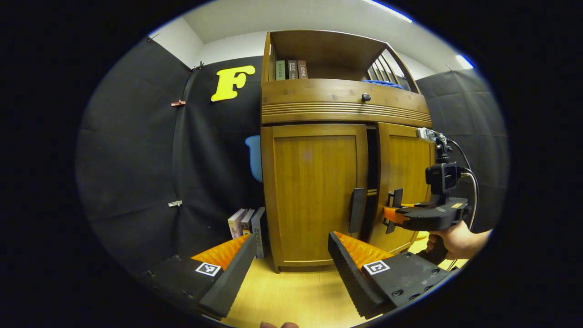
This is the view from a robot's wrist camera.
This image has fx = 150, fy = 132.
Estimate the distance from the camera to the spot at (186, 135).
It's about 29.4 in away.
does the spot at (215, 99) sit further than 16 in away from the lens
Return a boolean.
True
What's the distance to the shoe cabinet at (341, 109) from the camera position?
Approximately 13.3 in.
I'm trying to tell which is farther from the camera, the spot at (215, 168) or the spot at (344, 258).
The spot at (215, 168) lies farther out.
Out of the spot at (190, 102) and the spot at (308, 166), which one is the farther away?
I think the spot at (190, 102).
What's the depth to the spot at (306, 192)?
It's roughly 14.6 in from the lens.
